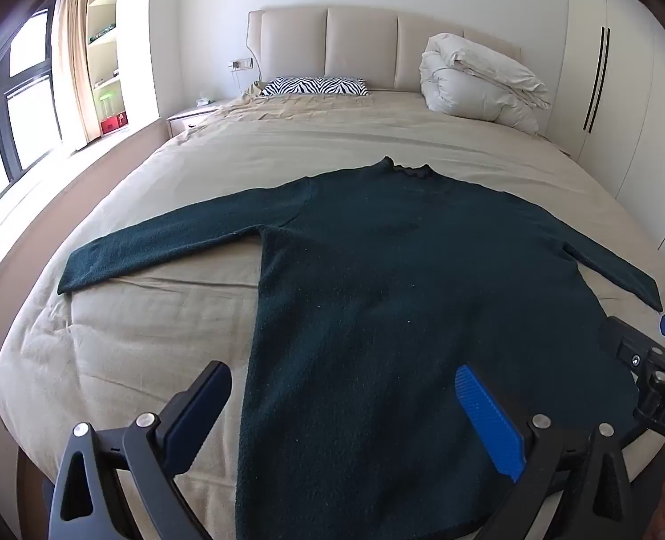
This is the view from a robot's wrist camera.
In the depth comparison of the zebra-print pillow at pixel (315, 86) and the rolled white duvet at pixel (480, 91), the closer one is the rolled white duvet.
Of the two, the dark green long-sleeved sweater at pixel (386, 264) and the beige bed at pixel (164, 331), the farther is the dark green long-sleeved sweater.
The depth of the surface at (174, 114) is 173.9cm.
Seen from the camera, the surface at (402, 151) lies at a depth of 62.3cm.
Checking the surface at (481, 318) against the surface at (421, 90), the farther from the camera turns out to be the surface at (421, 90).
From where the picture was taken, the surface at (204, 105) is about 171.3cm away.
